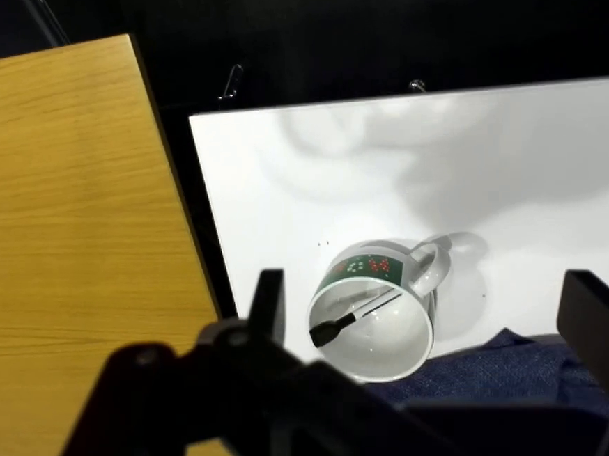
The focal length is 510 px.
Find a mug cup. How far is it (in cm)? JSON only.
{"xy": [388, 337], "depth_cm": 52.9}
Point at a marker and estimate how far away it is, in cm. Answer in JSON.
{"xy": [329, 332], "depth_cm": 48.1}
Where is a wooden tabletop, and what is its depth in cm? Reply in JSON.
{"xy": [34, 209], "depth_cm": 60.7}
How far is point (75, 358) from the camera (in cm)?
70.3
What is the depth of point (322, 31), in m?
1.259
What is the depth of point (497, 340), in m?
0.544
